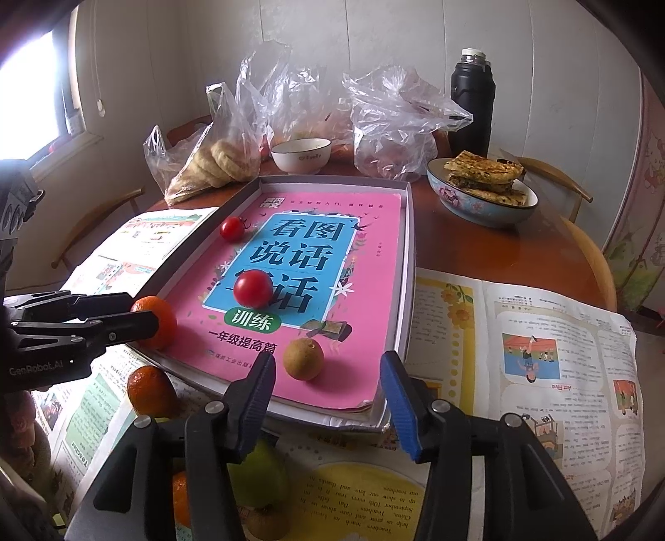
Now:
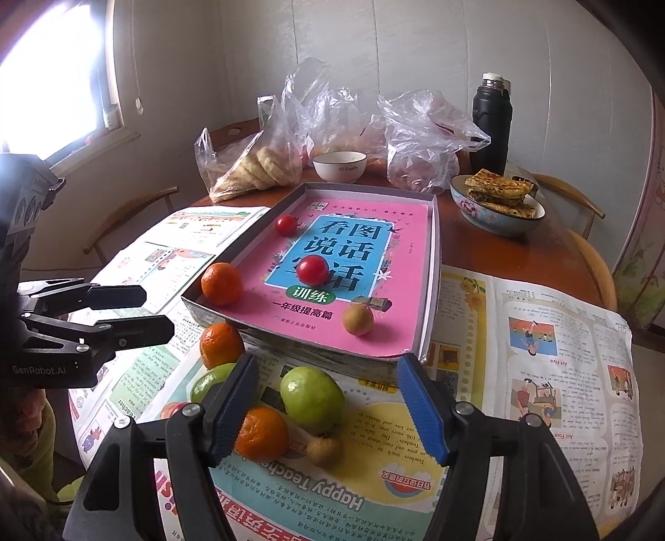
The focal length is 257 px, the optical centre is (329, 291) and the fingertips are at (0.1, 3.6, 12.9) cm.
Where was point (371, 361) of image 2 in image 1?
[322, 414]
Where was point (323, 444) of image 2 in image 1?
[261, 521]
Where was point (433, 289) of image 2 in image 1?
[406, 304]
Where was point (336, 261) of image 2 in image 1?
[286, 273]
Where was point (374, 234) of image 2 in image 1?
[335, 233]
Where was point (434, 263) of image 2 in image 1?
[408, 267]
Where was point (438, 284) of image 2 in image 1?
[413, 295]
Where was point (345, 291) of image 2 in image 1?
[294, 314]
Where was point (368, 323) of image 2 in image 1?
[316, 364]
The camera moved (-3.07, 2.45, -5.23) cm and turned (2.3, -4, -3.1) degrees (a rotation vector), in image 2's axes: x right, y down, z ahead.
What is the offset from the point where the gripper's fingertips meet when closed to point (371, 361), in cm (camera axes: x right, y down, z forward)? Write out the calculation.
Same point in image 1: (322, 414)
Lens distortion: too large to triangulate
Depth by eye ≈ 16.3 cm
Right of the camera ≈ 2.7 cm
Down from the camera ≈ 4.6 cm
From the fingertips = (right, down, depth) − fingertips = (2.7, 4.6, 16.3) − (0.1, 3.6, 12.9) = (2.6, 1.0, 3.4) cm
If I closed now, would that point be between the fingertips? no
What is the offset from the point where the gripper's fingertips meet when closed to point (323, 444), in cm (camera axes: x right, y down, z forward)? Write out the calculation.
Same point in image 1: (261, 521)
Lens distortion: too large to triangulate
Depth by eye ≈ 13.6 cm
Right of the camera ≈ -0.4 cm
Down from the camera ≈ 9.3 cm
From the fingertips = (right, down, depth) − fingertips = (-0.4, 9.3, 13.6) − (0.1, 3.6, 12.9) = (-0.5, 5.7, 0.7) cm
If I closed now, would that point be between the fingertips? no
